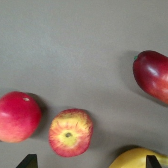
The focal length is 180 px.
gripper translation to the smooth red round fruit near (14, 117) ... Left: 4.6 in; up: 0.9 in; forward: 4.0 in.
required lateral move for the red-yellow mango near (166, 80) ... Right.
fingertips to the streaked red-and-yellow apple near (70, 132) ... 4.3 in.
